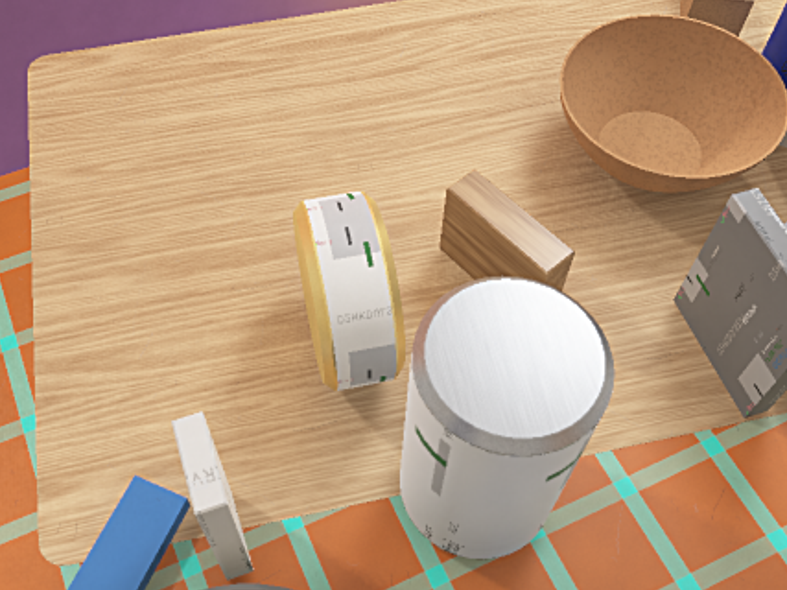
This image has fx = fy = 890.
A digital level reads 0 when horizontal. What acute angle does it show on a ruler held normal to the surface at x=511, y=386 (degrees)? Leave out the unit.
90

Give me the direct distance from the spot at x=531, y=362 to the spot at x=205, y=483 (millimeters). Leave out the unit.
118

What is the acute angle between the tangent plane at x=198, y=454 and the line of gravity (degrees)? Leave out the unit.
90

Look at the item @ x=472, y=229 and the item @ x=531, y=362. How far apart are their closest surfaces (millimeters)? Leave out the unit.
52

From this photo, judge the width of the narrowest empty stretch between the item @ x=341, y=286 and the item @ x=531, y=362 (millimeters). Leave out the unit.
16

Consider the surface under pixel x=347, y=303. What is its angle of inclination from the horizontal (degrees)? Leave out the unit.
38

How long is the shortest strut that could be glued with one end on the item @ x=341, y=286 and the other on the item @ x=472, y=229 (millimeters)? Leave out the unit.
39

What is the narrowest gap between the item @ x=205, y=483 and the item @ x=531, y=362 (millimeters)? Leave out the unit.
69

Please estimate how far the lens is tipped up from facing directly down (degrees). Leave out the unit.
32

